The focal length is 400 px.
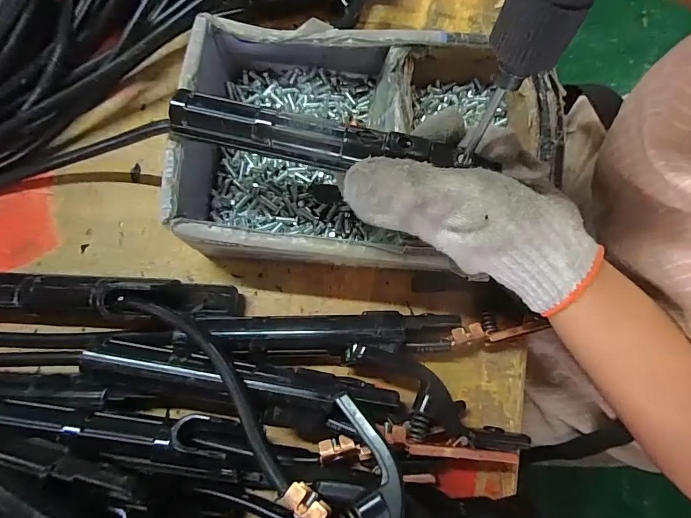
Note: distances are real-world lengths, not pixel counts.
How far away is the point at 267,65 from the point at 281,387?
0.858 feet

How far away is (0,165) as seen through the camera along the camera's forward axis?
34.1 cm

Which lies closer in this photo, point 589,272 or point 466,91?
point 589,272

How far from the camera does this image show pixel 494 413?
0.914 feet

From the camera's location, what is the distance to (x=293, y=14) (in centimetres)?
36.5

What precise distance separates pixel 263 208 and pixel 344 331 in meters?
0.110

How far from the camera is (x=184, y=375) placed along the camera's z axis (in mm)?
250

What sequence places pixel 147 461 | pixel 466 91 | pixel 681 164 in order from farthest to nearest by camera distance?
pixel 466 91 → pixel 147 461 → pixel 681 164

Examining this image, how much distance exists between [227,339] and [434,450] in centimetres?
15.0

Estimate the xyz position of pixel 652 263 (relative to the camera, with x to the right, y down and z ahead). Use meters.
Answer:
(0.169, 0.003, 0.210)

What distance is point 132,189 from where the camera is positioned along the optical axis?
0.335 metres

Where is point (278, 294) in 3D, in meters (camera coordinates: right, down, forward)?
(-0.050, 0.027, 0.307)

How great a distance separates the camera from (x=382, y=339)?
26.5 cm

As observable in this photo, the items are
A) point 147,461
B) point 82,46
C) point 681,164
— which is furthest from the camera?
point 82,46

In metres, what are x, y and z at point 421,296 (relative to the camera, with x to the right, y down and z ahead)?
(0.058, 0.028, 0.299)

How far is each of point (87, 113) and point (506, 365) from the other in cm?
39.4

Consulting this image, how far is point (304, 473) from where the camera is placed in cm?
21.2

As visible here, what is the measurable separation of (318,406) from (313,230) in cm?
12.4

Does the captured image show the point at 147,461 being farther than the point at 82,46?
No

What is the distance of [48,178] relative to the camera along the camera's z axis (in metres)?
0.342

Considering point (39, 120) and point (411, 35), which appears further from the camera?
point (39, 120)

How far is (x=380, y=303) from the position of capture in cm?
30.0

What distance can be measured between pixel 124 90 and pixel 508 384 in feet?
1.293
